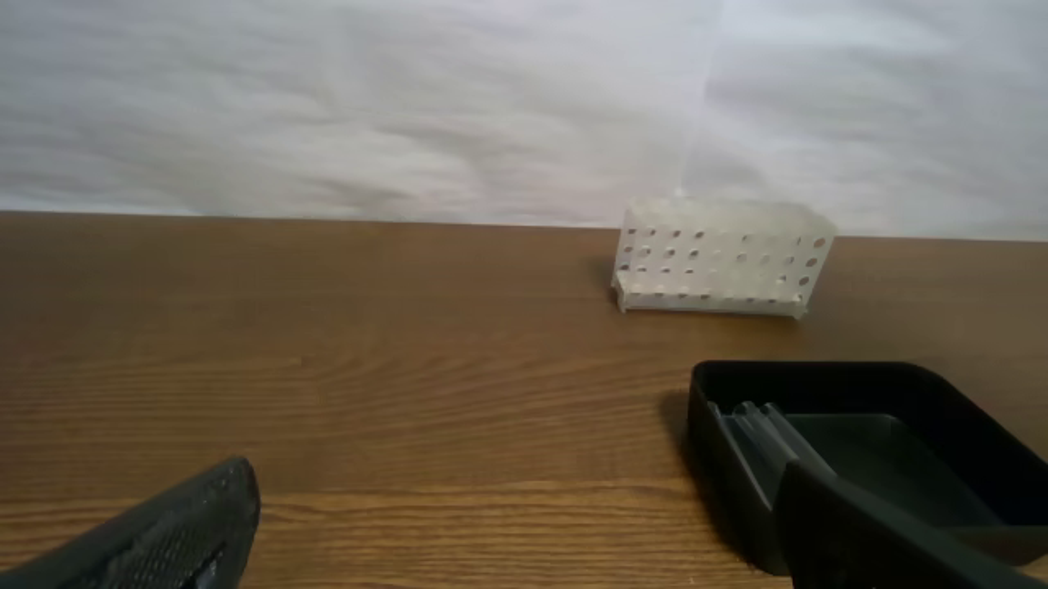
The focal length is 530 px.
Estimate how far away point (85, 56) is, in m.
0.502
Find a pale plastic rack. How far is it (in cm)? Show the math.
Location: (714, 256)
Endpoints: (618, 254), (825, 260)
Apparent size = √((825 − 618)² + (260 − 254)²) = 207 px
Physical size ≈ 18.9 cm
Distance = focal length × physical size ÷ apparent size = 530 × 18.9 ÷ 207 = 48.4 cm
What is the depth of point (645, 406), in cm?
37.9
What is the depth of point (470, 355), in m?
0.412
